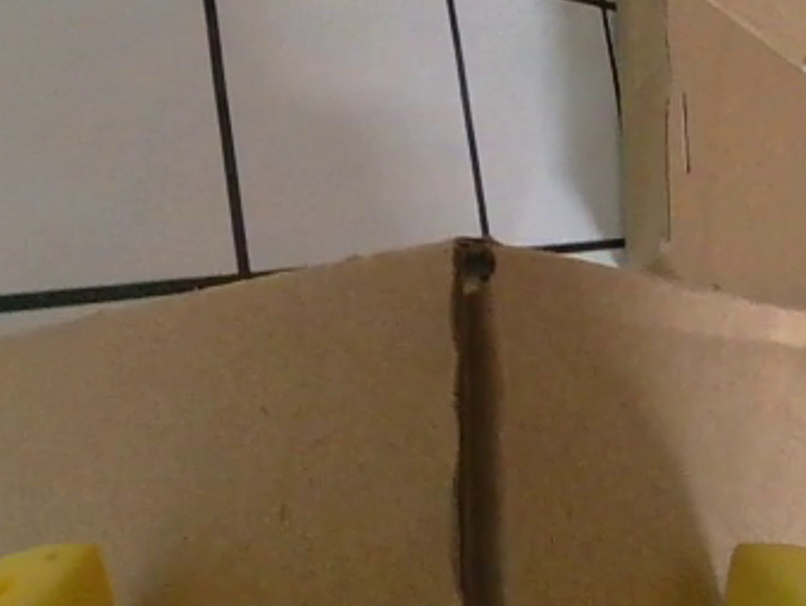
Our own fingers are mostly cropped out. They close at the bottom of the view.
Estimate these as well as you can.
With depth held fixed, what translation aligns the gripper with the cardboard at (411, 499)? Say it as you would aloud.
zero millimetres left and twenty-one millimetres up
